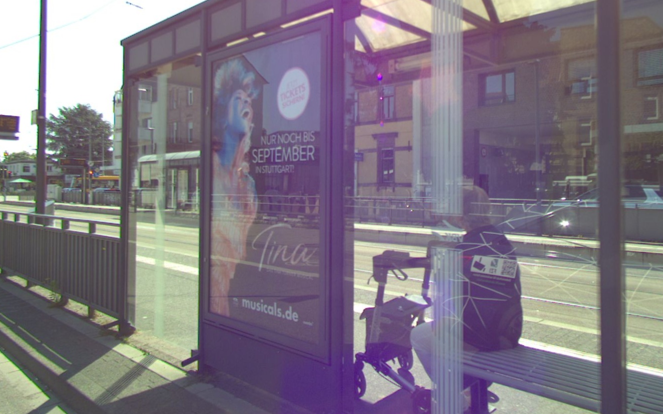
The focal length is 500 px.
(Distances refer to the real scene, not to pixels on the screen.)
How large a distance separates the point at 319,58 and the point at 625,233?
11.3 meters

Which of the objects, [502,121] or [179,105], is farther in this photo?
[179,105]

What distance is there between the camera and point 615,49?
1.64 m

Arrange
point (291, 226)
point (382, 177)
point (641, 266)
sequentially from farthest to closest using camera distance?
1. point (291, 226)
2. point (641, 266)
3. point (382, 177)

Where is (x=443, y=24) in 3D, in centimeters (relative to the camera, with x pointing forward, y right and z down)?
(212, 49, -78)

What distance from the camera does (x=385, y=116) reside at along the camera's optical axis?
2.42 meters

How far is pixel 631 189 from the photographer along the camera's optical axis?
1596mm

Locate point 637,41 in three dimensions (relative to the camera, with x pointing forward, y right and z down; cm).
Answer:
(156, 103, -54)

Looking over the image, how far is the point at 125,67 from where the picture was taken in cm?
452

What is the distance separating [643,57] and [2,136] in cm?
1662

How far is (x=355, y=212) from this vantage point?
1831cm

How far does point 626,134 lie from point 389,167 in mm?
1086

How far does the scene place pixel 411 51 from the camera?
7.41 feet

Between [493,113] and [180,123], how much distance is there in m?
50.2

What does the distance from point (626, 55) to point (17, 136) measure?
16.0m

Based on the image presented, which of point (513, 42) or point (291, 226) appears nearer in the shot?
point (513, 42)

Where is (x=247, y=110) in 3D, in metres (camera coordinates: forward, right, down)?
(3.28, -0.54, -0.61)

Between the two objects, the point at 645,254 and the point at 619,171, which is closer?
the point at 619,171

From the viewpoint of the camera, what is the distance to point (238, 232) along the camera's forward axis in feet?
61.3

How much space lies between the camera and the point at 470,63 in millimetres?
2071

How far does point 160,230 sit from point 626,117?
19898 mm

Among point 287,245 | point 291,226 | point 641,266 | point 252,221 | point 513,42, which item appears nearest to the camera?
point 513,42

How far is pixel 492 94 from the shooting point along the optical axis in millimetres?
2037
